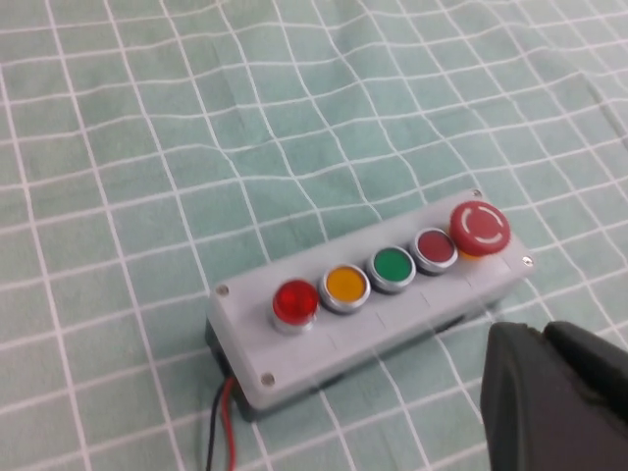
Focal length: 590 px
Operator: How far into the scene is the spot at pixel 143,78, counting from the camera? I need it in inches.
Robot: 19.4 inches.
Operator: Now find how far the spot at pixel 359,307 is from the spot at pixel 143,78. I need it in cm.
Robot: 28.4 centimeters.
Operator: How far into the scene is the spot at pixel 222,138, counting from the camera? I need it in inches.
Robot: 18.7 inches.
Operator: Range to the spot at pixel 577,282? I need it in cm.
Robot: 46.4 centimeters.
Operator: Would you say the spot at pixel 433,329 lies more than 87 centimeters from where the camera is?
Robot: No.
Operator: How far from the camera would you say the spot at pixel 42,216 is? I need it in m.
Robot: 0.410 meters.
